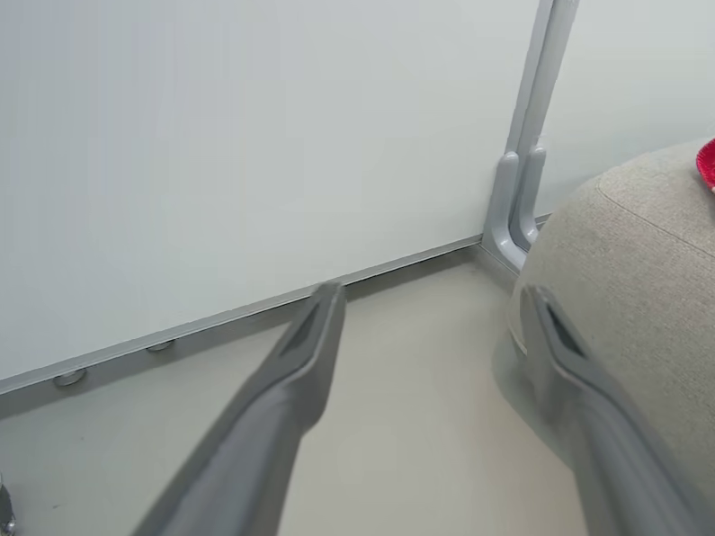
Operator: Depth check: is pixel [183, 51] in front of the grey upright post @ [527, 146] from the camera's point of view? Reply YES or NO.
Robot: YES
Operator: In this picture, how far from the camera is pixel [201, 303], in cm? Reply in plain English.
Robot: In camera coordinates, pixel [201, 303] has a depth of 60.1 centimetres.
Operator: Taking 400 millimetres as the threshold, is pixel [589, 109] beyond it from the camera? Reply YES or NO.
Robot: YES
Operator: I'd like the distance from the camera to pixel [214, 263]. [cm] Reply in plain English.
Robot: Looking through the camera, pixel [214, 263] is about 57.6 centimetres away.
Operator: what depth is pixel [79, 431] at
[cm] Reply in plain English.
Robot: From the viewpoint of this photo, pixel [79, 431] is 57.1 centimetres away.
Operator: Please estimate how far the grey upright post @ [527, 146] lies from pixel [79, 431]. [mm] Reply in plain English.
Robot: The Euclidean distance from the grey upright post @ [527, 146] to pixel [79, 431] measures 772 millimetres.
